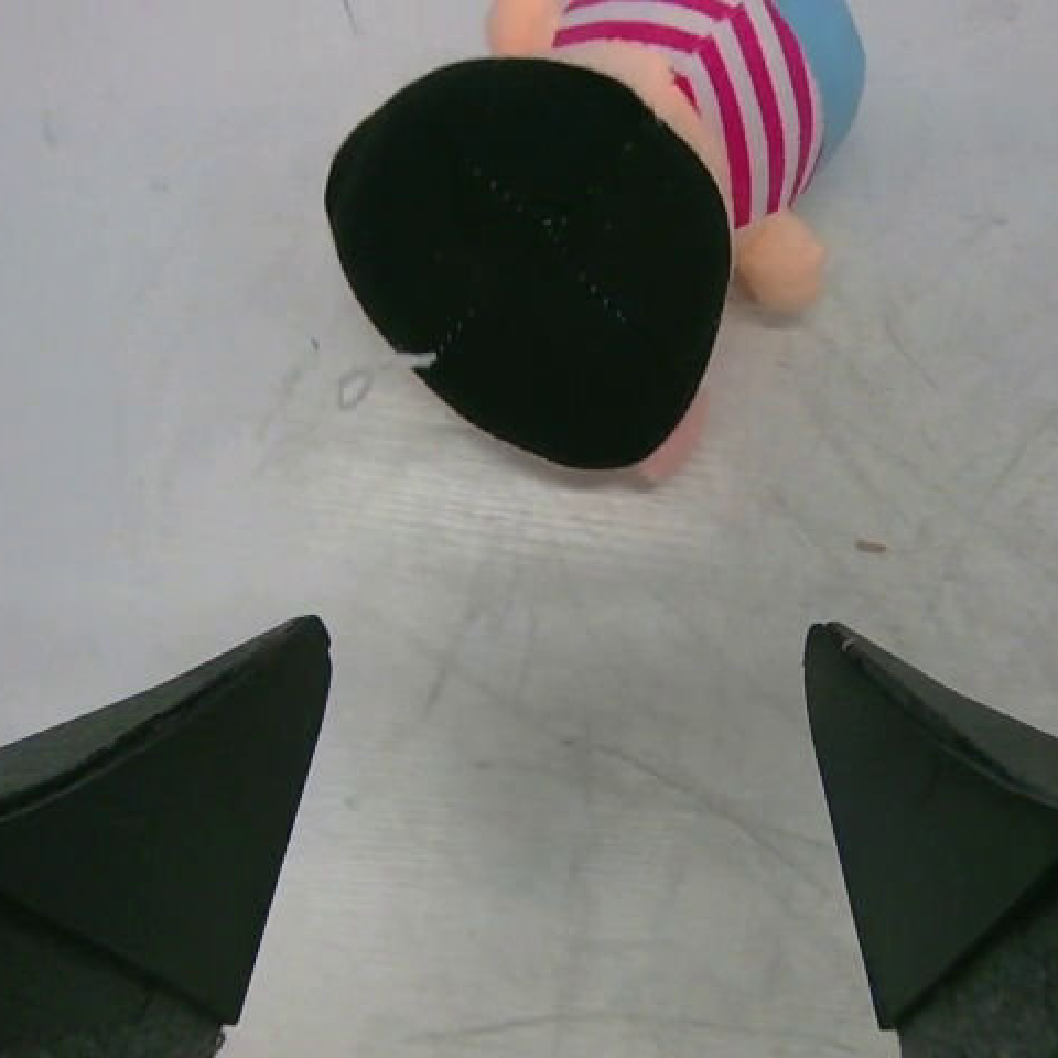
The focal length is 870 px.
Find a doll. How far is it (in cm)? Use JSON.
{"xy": [547, 210], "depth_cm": 20.1}
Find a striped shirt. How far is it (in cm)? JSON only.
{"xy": [739, 65], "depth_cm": 22.6}
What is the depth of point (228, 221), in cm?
28.9
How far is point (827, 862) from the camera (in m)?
0.296
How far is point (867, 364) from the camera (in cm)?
30.0
